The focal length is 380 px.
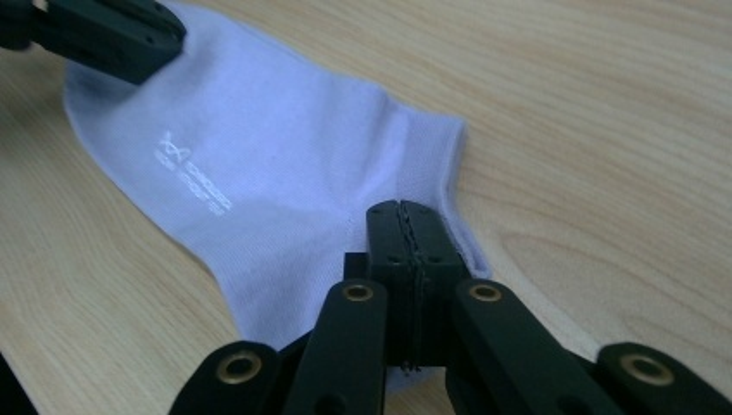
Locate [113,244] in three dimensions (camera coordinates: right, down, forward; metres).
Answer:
(-0.092, 0.014, 0.136)

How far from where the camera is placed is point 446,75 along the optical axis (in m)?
0.145

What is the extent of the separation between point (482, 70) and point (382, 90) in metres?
0.045

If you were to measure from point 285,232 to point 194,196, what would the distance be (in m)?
0.042

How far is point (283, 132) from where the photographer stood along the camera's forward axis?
0.127 meters

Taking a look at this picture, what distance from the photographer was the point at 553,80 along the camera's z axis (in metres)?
0.138

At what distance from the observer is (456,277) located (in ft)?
0.251

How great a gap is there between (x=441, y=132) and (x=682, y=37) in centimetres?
10.3

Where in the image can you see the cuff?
(432, 147)

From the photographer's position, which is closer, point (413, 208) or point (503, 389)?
point (503, 389)

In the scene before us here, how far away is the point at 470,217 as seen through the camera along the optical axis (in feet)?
0.394

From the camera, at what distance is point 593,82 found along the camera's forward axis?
0.444 ft

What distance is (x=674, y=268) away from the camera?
107 millimetres

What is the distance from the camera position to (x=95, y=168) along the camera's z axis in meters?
0.151

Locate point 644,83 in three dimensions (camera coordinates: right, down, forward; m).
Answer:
(0.099, -0.044, 0.132)

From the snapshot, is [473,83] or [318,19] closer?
[473,83]

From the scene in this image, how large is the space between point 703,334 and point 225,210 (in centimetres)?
13.9

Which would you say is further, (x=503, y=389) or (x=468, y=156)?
(x=468, y=156)
